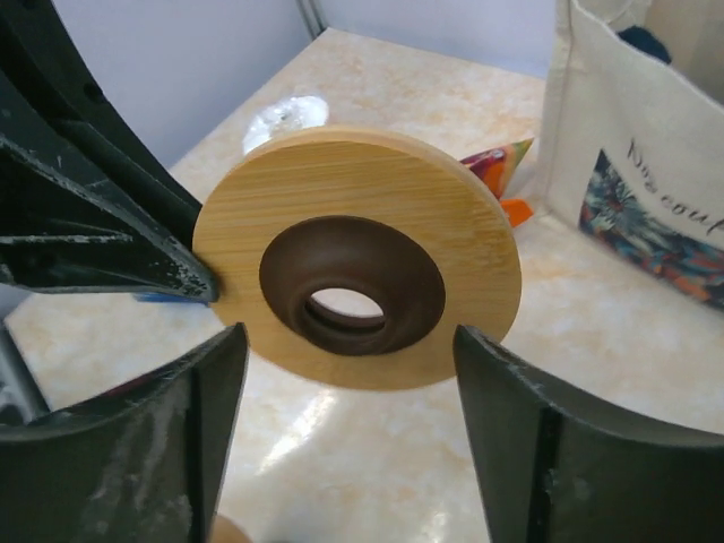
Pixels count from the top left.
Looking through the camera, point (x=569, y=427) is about 72 millimetres away.
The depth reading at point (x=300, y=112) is 491 millimetres.
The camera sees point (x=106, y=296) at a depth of 594 millimetres.
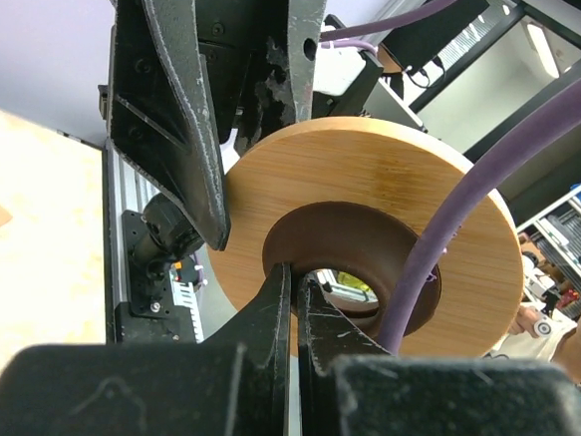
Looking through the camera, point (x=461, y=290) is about 137 millimetres away.
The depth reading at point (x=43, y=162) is 603 millimetres.
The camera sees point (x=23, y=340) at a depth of 420 millimetres.
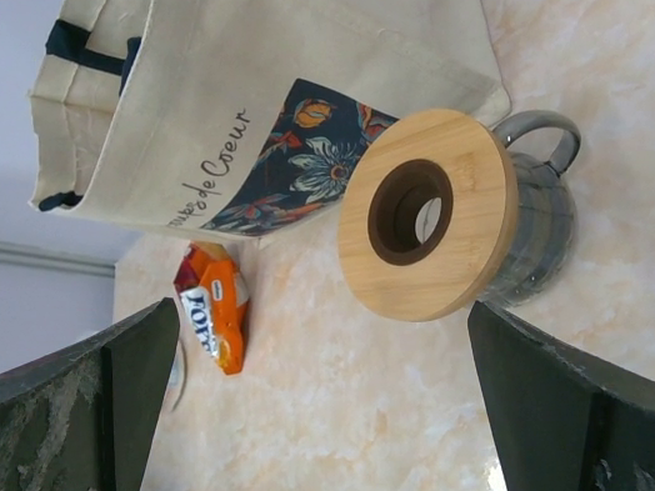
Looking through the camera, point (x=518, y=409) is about 112 millimetres away.
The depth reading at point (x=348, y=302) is 456 millimetres.
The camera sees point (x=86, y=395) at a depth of 94 millimetres.
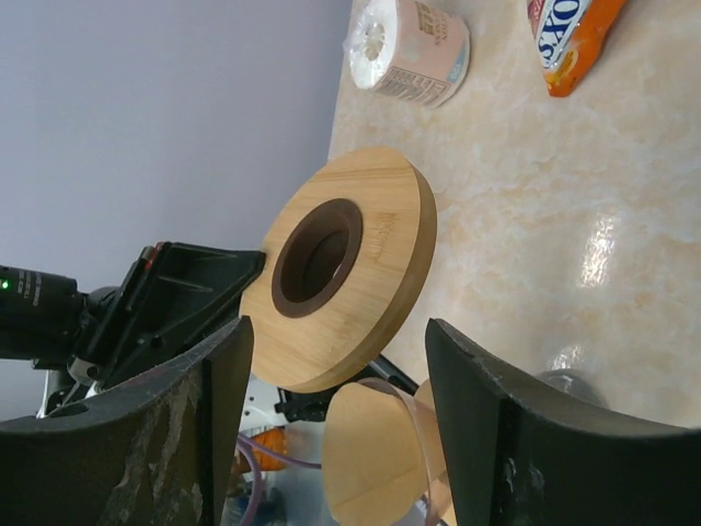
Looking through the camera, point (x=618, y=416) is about 69 millimetres away.
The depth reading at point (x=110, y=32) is 633 millimetres.
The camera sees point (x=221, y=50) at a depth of 713 millimetres.
